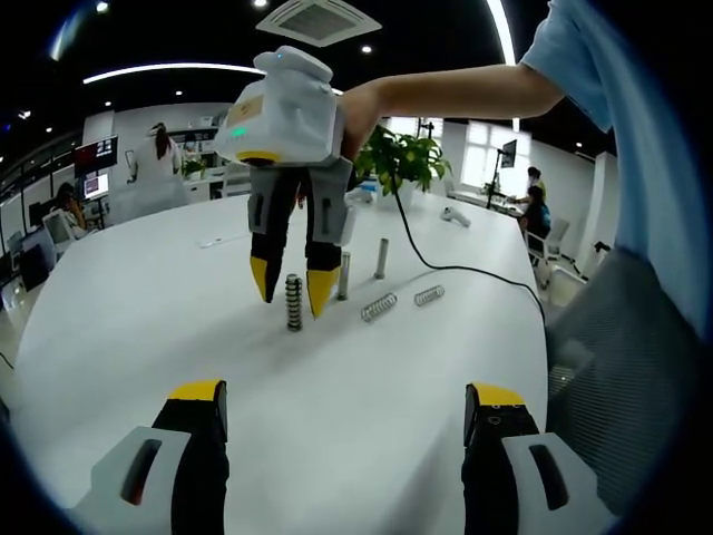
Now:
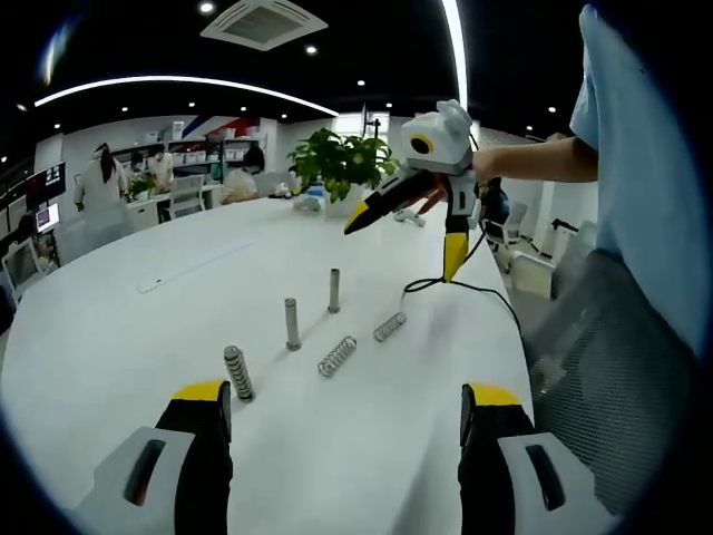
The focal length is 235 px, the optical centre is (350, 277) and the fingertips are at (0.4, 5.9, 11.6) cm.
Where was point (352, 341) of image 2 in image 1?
[394, 298]
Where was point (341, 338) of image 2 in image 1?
[384, 296]
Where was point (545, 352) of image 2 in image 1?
[565, 341]
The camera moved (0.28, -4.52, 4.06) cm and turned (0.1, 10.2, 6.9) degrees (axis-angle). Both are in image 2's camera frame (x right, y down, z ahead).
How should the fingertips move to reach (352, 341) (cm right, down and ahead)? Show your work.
Match in image 1: (394, 298)
Lens distortion: small
Corrected for the turn = (394, 298) rotated by (-0.1, -10.2, -6.9) degrees = (354, 295)
Shift in y = 295 - 341 = -46 px
Pixels from centre = 295 - 277 = 18 px
Depth = (focal length * move down - pixels from centre * move ahead) / shift = (235 * (-4.52) - 18 * 4.06) / (-46) = (-1062.2 - 73.08) / (-46) = -1135.28 / (-46) = 24.7 cm
Right of the camera ≈ 0.3 cm
Down from the camera ≈ 6.9 cm
Offset = (right, down, depth) - fingertips = (0.3, 6.9, 24.7) - (0.4, 5.9, 11.6) = (-0.1, 1.0, 13.1) cm
Between the fingers? no
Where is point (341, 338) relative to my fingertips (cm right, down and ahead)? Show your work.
Match in image 1: (384, 296)
Lens distortion: small
Corrected for the turn = (384, 296) rotated by (-0.1, -10.2, -6.9) degrees = (344, 295)
Shift in y = 295 - 338 = -43 px
Pixels from centre = 295 - 277 = 18 px
Depth = (focal length * move down - pixels from centre * move ahead) / shift = (235 * (-4.52) - 18 * 4.06) / (-43) = (-1062.2 - 73.08) / (-43) = -1135.28 / (-43) = 26.4 cm
Right of the camera ≈ -1.0 cm
Down from the camera ≈ 7.0 cm
Offset = (right, down, depth) - fingertips = (-1.0, 7.0, 26.4) - (0.4, 5.9, 11.6) = (-1.4, 1.1, 14.8) cm
Between the fingers? no
